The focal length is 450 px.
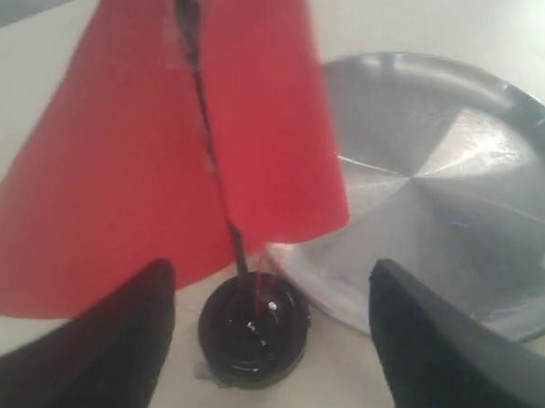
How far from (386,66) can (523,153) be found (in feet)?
0.47

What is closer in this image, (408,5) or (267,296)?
(267,296)

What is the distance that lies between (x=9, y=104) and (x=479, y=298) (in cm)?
42.7

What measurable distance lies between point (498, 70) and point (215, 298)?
1.167 feet

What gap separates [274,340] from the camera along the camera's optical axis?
0.27 m

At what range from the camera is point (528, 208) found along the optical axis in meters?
0.34

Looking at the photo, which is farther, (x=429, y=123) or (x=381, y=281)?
(x=429, y=123)

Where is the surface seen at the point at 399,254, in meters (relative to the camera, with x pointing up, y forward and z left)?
(-0.035, 0.318, -0.089)

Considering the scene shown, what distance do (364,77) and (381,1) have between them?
15.9 cm

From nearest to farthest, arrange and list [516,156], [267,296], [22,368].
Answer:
[22,368]
[267,296]
[516,156]

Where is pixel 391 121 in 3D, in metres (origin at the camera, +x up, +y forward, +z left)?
(0.072, 0.394, -0.105)

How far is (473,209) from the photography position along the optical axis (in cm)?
34.0

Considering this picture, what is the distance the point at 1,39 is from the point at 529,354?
56.5 cm

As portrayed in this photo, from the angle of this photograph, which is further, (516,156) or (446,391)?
(516,156)

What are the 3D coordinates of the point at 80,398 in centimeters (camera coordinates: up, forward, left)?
(-2.7, 6.6, 2.7)

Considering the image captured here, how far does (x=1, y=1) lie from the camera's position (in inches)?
26.51

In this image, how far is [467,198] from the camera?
345 millimetres

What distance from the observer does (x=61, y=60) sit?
0.46 m

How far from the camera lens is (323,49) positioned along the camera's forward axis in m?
0.47

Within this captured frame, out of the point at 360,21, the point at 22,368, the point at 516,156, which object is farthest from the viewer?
the point at 360,21

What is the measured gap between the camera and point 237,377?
0.876ft

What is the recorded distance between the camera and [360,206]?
34.4cm

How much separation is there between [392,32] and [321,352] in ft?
1.16
